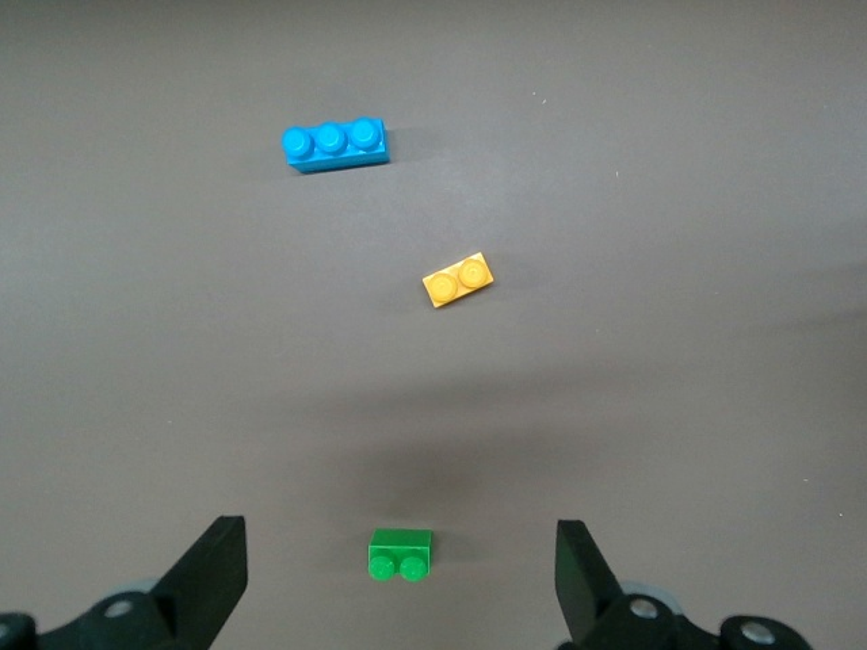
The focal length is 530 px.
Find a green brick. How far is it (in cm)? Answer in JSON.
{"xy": [396, 551], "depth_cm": 52.9}
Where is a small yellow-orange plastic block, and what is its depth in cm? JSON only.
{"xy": [447, 285], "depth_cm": 49.5}
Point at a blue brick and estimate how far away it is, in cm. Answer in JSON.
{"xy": [332, 145], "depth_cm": 48.1}
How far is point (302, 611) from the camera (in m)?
0.582
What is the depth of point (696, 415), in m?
0.545
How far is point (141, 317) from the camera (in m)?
0.551
